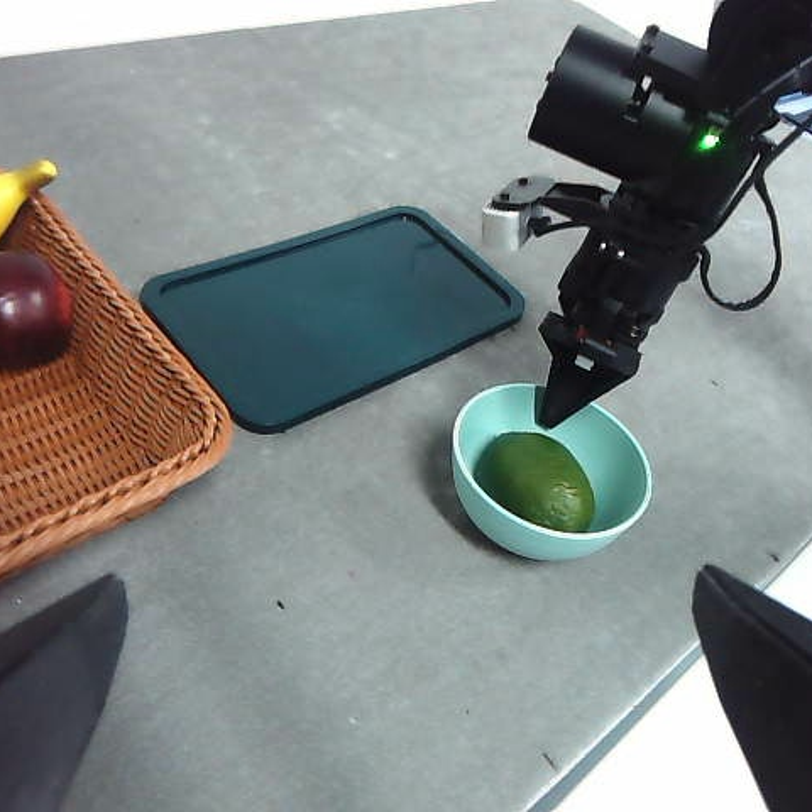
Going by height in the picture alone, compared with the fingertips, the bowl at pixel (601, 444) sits higher.
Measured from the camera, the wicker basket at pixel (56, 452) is 44.3 centimetres away.
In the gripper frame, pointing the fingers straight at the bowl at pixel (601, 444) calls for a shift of 11.8 centimetres right and 12.1 centimetres down.
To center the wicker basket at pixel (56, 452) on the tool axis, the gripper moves 20.6 centimetres left and 10.9 centimetres down.
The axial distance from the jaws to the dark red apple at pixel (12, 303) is 32.8 centimetres.
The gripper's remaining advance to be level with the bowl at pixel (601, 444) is 34.2 centimetres.
